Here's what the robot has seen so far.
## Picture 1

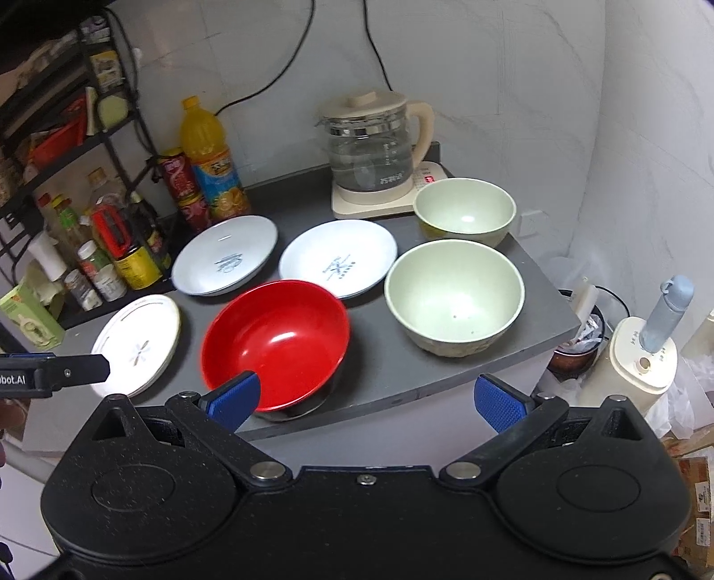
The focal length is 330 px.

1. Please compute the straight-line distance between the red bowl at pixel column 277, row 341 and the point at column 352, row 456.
Approximately 0.227 m.
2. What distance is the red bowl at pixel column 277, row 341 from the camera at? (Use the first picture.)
Estimated at 0.394 m.
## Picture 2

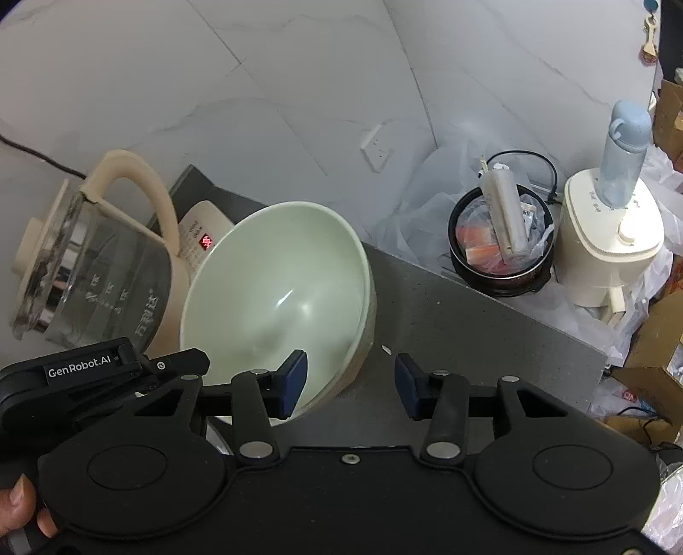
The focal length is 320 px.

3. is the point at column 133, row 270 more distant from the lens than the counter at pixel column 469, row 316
yes
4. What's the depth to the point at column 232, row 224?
Close to 0.312 m.
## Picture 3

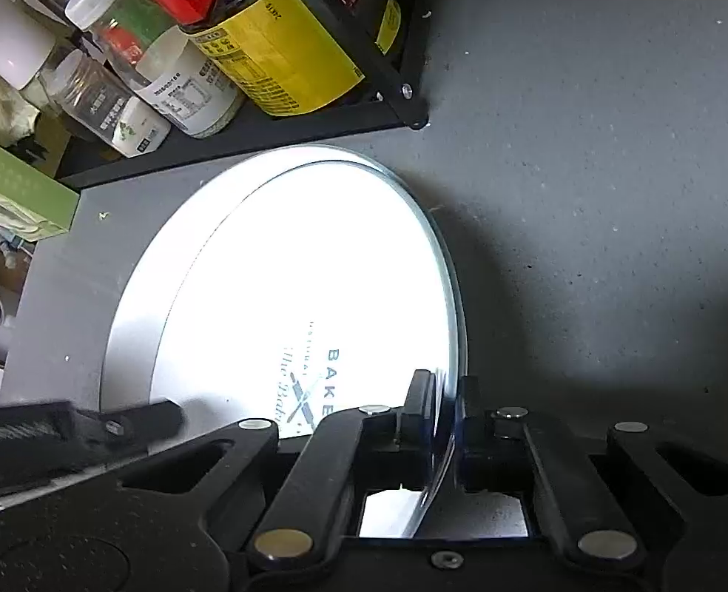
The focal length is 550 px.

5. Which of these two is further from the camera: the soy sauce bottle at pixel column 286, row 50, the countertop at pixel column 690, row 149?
The soy sauce bottle lies farther out.
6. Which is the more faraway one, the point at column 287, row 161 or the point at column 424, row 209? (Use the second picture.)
The farther one is the point at column 424, row 209.
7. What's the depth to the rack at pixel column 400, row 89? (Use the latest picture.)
Depth: 0.249 m.
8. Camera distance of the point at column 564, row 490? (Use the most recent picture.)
About 0.070 m from the camera.
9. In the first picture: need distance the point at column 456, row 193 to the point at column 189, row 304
The distance is about 0.478 m.
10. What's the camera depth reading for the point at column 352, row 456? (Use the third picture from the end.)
Depth: 0.473 m.
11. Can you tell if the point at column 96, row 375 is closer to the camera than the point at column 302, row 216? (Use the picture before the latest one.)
yes
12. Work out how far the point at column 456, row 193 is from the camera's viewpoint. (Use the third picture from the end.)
Estimated at 0.501 m.
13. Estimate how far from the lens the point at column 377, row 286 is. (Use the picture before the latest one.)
I'd estimate 0.242 m.
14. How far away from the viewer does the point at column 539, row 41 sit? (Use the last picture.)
Approximately 0.254 m.
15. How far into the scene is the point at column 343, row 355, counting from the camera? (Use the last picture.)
Its depth is about 0.200 m.
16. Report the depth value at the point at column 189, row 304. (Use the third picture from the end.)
Roughly 0.497 m from the viewpoint.
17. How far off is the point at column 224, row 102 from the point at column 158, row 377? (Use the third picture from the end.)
Just about 0.506 m.
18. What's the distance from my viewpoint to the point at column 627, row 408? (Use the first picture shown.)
Depth: 0.070 m.
